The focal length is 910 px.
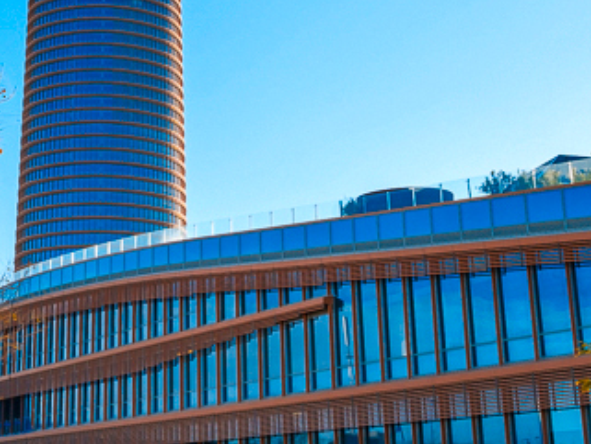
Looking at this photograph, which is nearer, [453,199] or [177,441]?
[453,199]

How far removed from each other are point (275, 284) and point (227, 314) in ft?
11.5

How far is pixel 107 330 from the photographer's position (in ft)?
161

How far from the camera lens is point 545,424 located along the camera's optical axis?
31449mm

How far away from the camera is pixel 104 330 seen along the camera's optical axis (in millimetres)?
49389

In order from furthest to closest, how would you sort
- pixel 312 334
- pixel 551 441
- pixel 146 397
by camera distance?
1. pixel 146 397
2. pixel 312 334
3. pixel 551 441

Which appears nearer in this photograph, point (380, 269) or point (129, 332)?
point (380, 269)

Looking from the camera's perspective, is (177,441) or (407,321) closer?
(407,321)

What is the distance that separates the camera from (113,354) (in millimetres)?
47058

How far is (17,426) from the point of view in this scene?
5558 centimetres

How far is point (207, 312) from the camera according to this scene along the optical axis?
1719 inches

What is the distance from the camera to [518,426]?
3214 centimetres

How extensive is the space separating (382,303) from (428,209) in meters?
4.20

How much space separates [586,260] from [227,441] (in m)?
18.8

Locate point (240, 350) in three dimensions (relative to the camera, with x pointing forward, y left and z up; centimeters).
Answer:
(4202, 261, -602)

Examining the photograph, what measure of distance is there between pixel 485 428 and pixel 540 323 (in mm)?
4257

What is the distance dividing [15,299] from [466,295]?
99.3ft

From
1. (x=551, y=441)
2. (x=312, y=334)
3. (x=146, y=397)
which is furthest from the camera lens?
(x=146, y=397)

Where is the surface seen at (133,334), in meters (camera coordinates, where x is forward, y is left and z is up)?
(47.33, 8.60, -5.97)

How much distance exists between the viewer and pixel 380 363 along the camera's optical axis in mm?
35705

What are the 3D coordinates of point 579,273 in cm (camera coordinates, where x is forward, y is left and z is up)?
(3174, -947, -179)

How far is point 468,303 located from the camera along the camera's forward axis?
33.8 metres

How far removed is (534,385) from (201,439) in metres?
17.4
